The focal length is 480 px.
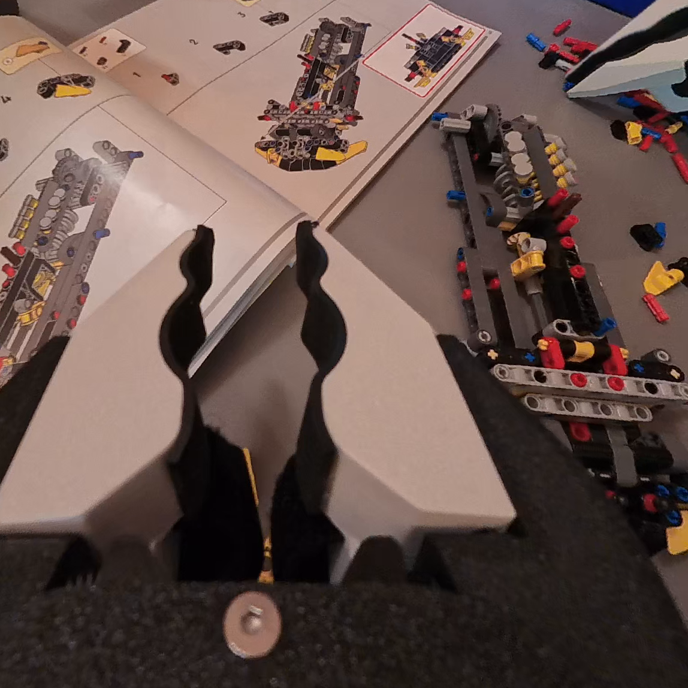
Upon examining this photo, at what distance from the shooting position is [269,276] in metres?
0.201

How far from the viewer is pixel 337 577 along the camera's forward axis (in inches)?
7.18

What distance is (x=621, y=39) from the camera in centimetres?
33.1

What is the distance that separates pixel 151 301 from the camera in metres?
0.098

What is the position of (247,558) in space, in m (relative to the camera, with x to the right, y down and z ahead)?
(-0.037, 0.073, 0.175)

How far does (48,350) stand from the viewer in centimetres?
8.3

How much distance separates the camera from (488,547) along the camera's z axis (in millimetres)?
69

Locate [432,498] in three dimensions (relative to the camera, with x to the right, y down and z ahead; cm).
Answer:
(1.1, 2.0, 7.2)

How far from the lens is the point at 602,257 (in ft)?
0.963

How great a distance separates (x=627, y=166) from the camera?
33.6 cm

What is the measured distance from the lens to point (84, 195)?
18.3cm
